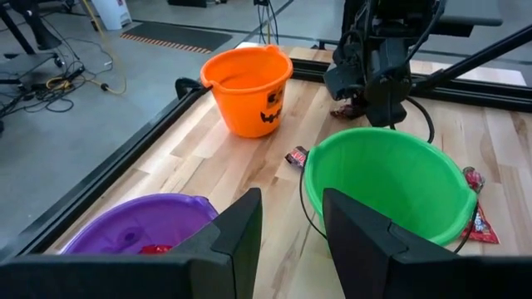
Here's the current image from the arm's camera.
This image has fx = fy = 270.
### To aim the TCP right at the purple bucket located at x=158, y=219, is that up or down in the image?
down

### If we only count the gripper's forward direction, how far is the crinkly red packet located at x=483, y=232 from the fingertips (centimeters)? Just the number.
21.1

### The gripper must shift which way to line up with the purple bucket located at x=158, y=219, left or right?
left

